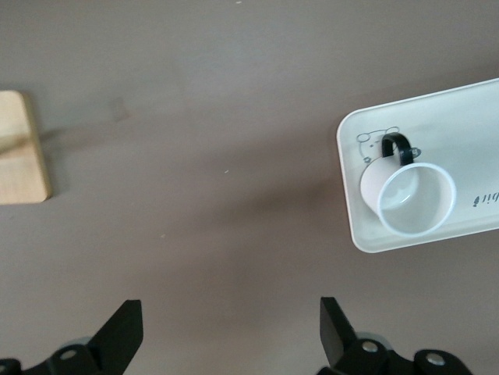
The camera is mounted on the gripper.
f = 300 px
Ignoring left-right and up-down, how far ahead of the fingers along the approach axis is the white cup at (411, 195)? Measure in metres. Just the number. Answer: 0.289
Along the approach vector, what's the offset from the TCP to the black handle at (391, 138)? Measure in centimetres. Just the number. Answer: 23.8
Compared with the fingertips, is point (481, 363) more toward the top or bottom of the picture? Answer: Bottom
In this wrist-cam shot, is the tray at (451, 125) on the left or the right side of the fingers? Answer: right
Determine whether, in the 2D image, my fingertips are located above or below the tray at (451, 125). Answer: Below
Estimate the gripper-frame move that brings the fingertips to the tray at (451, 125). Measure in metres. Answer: 0.288 right, 0.131 up, 0.267 forward
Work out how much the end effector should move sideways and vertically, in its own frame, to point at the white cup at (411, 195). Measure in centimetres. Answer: 24.8 right, 3.0 up
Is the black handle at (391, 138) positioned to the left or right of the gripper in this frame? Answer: right
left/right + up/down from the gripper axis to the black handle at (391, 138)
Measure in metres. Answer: 0.191 right, 0.110 up
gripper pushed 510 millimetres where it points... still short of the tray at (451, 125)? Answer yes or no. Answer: No
